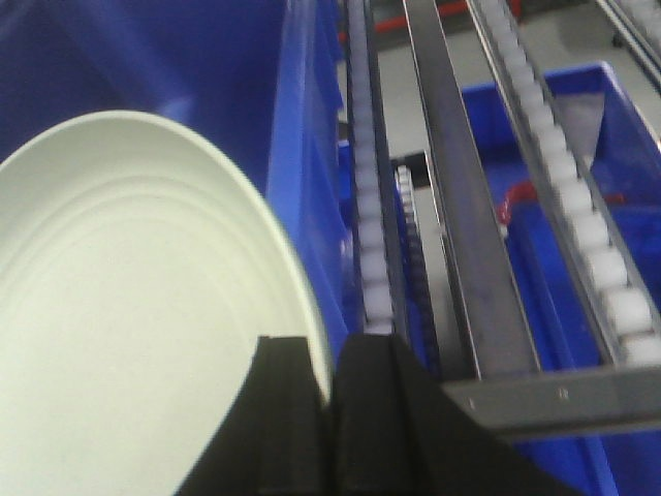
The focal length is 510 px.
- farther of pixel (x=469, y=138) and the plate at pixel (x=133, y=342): Pixel (x=469, y=138).
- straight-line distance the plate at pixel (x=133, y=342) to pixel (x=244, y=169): 39.8 cm.
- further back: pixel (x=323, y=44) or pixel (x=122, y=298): Pixel (x=323, y=44).
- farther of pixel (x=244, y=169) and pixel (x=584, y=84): Pixel (x=584, y=84).
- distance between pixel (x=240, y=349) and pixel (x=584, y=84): 116.8 cm.
